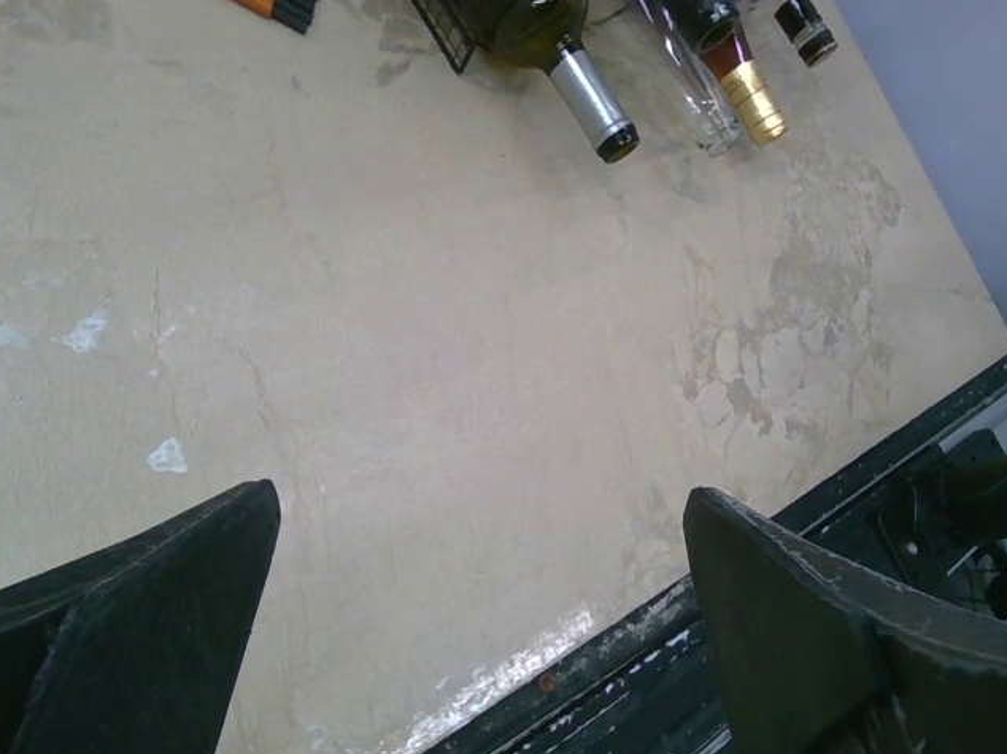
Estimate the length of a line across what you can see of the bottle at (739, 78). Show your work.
True size ≈ 8.8 cm
Edges: (721, 42), (771, 141)
Apparent size = √((771 − 721)² + (141 − 42)²) = 111 px
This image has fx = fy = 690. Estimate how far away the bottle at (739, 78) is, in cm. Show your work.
Depth = focal length × true size ÷ apparent size = 690 × 8.8 ÷ 111 = 54.7 cm
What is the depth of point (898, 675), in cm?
6.9
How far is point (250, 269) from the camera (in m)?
0.364
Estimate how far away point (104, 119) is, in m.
0.351
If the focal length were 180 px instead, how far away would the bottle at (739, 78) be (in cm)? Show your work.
Depth = focal length × true size ÷ apparent size = 180 × 8.8 ÷ 111 = 14.3 cm
